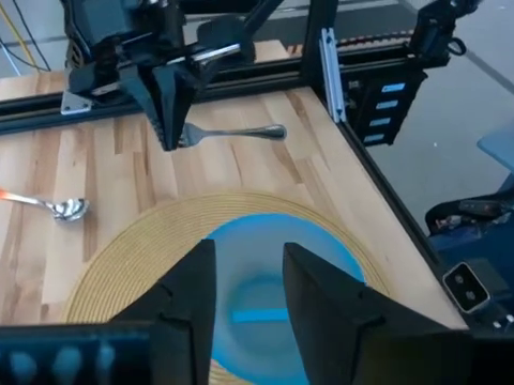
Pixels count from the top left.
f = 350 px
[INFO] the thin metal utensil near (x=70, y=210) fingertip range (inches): 15.9
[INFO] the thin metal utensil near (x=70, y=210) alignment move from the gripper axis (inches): 8.3 left, 4.6 down
